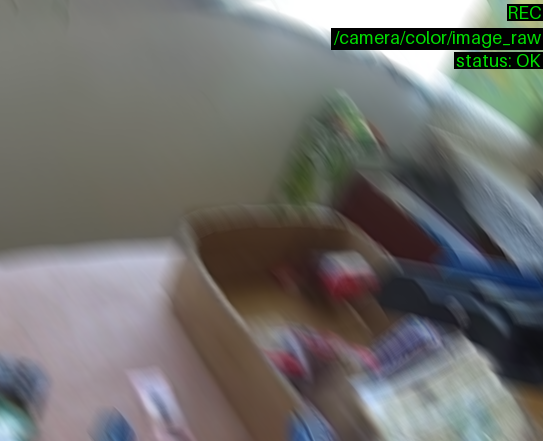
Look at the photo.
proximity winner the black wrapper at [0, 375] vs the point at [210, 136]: The black wrapper at [0, 375].
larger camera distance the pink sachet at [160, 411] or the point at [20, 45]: The point at [20, 45].
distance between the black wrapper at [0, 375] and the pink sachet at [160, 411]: 9.4 cm.
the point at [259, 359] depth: 20.9 cm.
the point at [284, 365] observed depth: 23.7 cm.
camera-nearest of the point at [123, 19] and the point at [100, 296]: The point at [100, 296].
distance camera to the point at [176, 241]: 91.7 cm.
